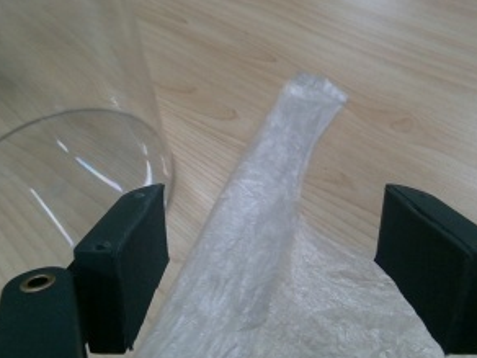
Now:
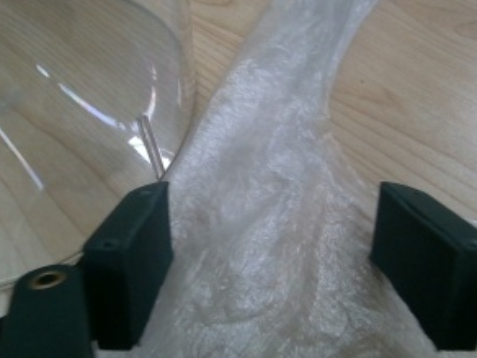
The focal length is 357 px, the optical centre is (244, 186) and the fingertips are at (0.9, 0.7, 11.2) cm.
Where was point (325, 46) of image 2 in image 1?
[301, 145]
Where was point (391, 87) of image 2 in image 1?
[345, 171]
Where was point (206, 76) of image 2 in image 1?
[220, 171]
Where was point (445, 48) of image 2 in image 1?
[383, 140]
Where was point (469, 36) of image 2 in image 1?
[400, 130]
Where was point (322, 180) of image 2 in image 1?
[297, 240]
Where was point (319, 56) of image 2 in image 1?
[296, 153]
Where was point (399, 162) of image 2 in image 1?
[350, 224]
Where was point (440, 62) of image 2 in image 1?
[379, 151]
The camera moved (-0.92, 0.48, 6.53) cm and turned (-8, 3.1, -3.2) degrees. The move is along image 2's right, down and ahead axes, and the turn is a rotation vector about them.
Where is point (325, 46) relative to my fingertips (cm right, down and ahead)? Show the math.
In image 1: (301, 145)
Lens distortion: small
Corrected for the turn = (301, 145) rotated by (8, -3.1, 3.2) degrees = (286, 97)
Disparity in y = 97 − 46 = 51 px
Pixels from centre = 97 − 186 = -89 px
Depth = (focal length × move down − pixels from centre × move ahead) / disparity = (357 × 0.48 − (-89) × 6.53) / 51 = (171.36 − (-581.17)) / 51 = 752.53 / 51 = 14.8 cm
Right of the camera = (x − centre x) × depth / focal length = (325 − 244) × 14.8 / 357 = 3.4 cm
Down from the camera = (y − centre y) × depth / focal length = (46 − 186) × 14.8 / 357 = -5.8 cm
From the fingertips = (right, down, depth) − fingertips = (3.4, -5.8, 14.8) − (0.9, 0.7, 11.2) = (2.5, -6.5, 3.6) cm
Between the fingers? no
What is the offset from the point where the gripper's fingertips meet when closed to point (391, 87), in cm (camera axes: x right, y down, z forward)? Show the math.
In image 1: (345, 171)
Lens distortion: small
Corrected for the turn = (345, 171) rotated by (8, -3.1, 3.2) degrees = (328, 126)
Disparity in x = 328 − 391 = -63 px
Pixels from centre = 328 − 244 = 84 px
Depth = (focal length × move right − pixels from centre × move ahead) / disparity = (357 × (-0.92) − 84 × 6.53) / (-63) = (-328.44 − 548.52) / (-63) = -876.96 / (-63) = 13.9 cm
Right of the camera = (x − centre x) × depth / focal length = (391 − 244) × 13.9 / 357 = 5.7 cm
Down from the camera = (y − centre y) × depth / focal length = (87 − 186) × 13.9 / 357 = -3.9 cm
From the fingertips = (right, down, depth) − fingertips = (5.7, -3.9, 13.9) − (0.9, 0.7, 11.2) = (4.8, -4.6, 2.7) cm
Between the fingers? no
